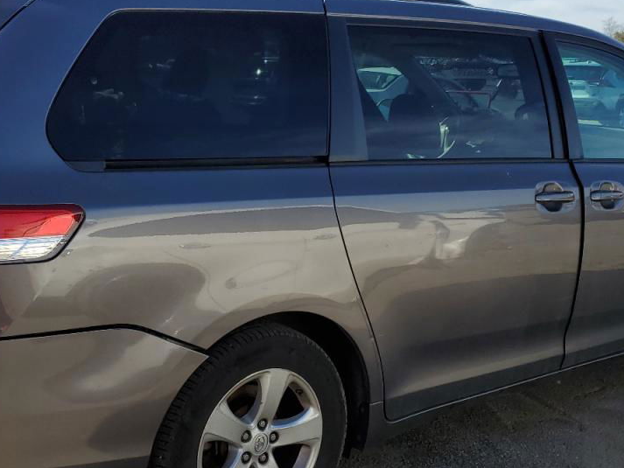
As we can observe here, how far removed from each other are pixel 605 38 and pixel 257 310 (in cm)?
231

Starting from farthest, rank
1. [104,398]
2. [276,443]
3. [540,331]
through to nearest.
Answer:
[540,331] → [276,443] → [104,398]

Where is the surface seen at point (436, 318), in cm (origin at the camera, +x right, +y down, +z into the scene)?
(43, 30, 312)

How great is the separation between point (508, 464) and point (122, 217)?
203 centimetres

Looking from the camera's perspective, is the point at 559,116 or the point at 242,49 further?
the point at 559,116

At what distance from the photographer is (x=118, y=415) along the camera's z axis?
2.39m

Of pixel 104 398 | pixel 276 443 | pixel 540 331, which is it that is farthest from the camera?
pixel 540 331

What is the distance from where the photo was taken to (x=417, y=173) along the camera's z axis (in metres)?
3.06

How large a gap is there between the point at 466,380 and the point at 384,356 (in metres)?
0.49

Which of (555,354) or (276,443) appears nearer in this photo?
(276,443)

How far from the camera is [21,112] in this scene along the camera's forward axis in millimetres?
2278

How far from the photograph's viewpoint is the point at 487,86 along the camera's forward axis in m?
3.49

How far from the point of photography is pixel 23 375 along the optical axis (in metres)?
2.22

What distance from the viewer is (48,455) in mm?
2329

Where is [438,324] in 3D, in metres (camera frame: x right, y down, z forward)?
(0.45, 0.32, 3.14)

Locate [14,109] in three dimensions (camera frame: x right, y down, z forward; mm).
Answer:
(-775, -324, 2270)

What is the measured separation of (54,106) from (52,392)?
756 millimetres

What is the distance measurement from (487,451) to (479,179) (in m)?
1.20

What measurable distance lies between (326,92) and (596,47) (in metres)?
1.64

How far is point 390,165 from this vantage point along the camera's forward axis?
3.00m

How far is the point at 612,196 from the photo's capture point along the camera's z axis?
3.68 meters

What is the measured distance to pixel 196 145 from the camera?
257 cm

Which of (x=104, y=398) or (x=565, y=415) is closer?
(x=104, y=398)
